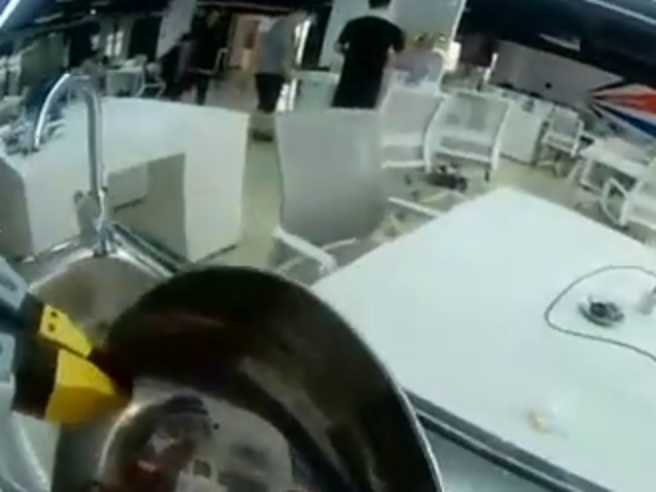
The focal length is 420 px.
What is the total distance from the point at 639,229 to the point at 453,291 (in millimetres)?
2443

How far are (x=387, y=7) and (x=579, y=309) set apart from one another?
3655mm

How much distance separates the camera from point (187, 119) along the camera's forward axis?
1.926m

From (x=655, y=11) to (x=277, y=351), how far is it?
16.560ft

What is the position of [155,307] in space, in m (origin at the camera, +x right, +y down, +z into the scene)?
(-0.070, 0.020, 0.159)

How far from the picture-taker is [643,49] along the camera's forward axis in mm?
4129

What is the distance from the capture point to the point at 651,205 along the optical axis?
2.246 metres

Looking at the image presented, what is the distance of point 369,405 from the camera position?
11.6cm

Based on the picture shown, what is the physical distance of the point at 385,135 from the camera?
2.426 metres

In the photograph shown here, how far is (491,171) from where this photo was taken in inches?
117.37

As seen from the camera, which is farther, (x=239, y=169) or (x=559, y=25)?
(x=559, y=25)

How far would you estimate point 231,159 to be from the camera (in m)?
2.181

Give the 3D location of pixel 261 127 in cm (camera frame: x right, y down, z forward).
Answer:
(-85.7, -140.9, 488.5)

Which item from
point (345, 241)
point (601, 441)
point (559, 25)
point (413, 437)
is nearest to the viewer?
point (413, 437)

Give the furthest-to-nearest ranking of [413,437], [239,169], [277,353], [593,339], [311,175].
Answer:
[239,169], [311,175], [593,339], [277,353], [413,437]

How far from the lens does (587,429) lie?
0.425m

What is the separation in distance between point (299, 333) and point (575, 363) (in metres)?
0.582

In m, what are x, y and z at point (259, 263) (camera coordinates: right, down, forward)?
(-0.381, 0.079, 2.319)

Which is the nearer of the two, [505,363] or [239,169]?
[505,363]

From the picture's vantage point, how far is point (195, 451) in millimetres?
155

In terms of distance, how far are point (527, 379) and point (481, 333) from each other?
0.112 meters

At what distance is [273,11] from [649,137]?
524.2 cm

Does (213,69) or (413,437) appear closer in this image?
(413,437)
